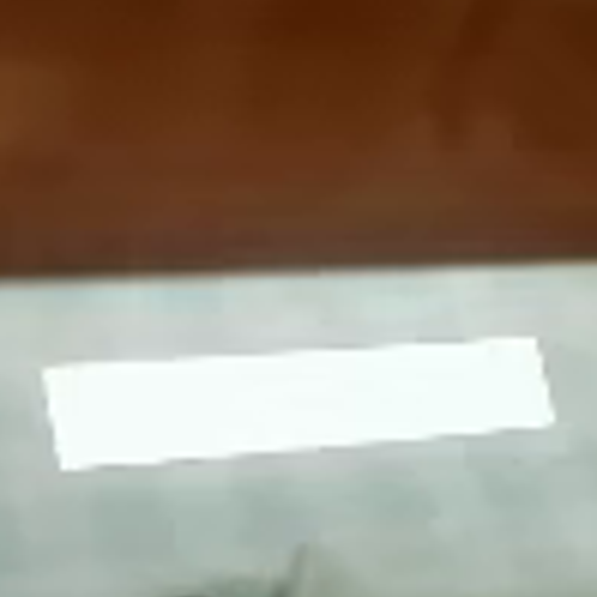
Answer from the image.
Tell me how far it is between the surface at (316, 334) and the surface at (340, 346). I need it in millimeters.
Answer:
16 mm.
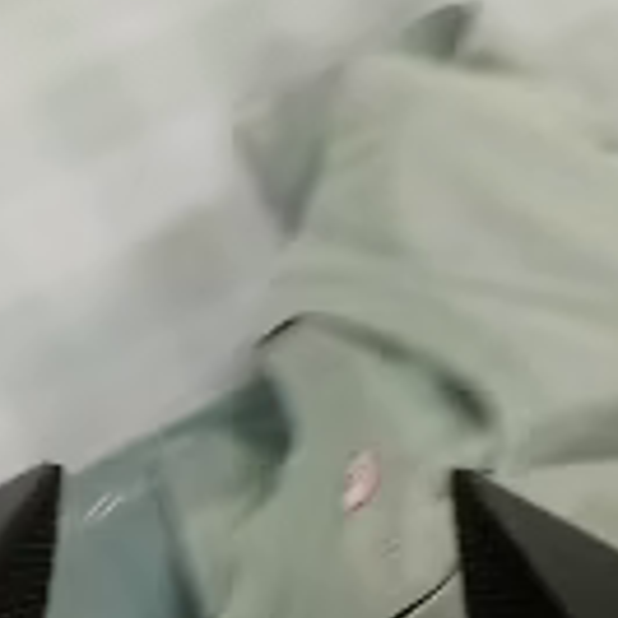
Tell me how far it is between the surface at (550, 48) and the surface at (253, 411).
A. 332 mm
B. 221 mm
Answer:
B.
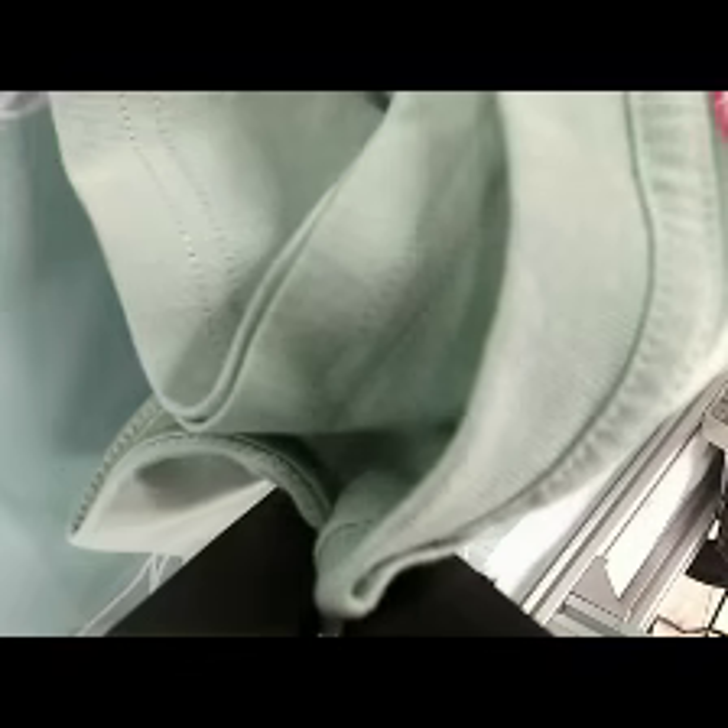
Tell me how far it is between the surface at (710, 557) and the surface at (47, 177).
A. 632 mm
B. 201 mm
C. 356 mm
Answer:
A.
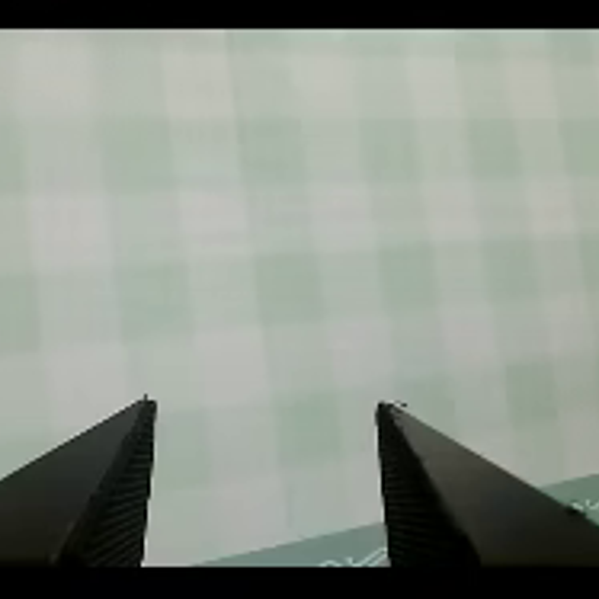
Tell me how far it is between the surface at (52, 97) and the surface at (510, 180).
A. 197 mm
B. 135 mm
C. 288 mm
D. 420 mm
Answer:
C.
